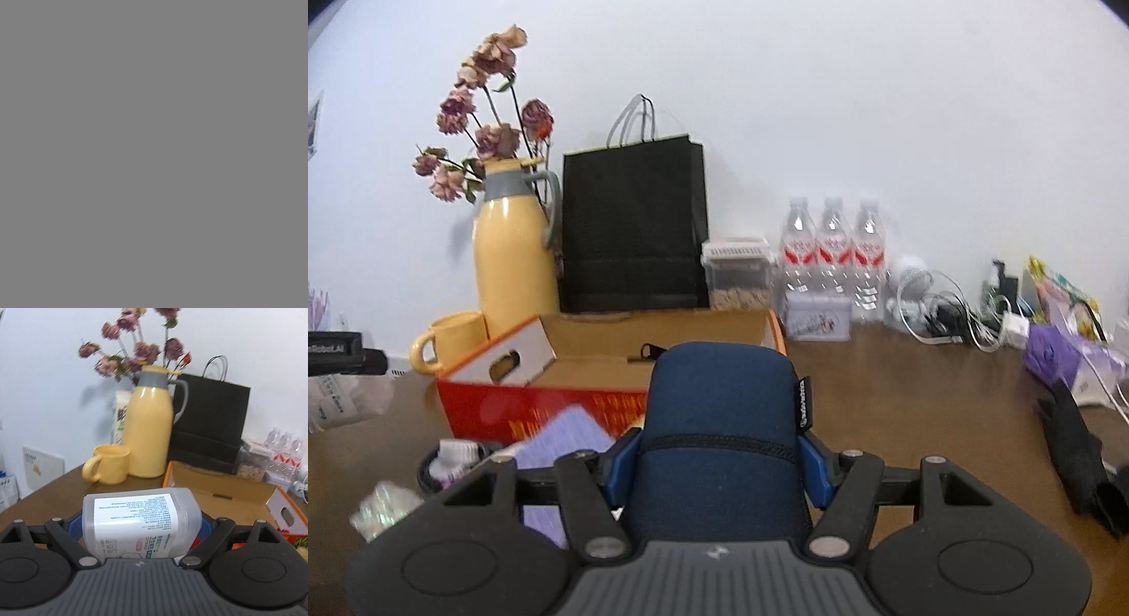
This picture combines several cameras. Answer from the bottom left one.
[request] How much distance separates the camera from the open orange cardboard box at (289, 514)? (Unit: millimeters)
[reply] 318 millimeters
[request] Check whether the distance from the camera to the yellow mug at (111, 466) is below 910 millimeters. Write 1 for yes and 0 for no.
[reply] 1
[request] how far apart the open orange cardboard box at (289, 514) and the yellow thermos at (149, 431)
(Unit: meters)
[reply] 0.415 meters
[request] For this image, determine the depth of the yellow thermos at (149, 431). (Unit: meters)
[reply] 0.452 meters
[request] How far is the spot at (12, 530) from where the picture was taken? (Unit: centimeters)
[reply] 6.6 centimeters
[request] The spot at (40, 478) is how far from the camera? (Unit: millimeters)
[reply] 979 millimeters
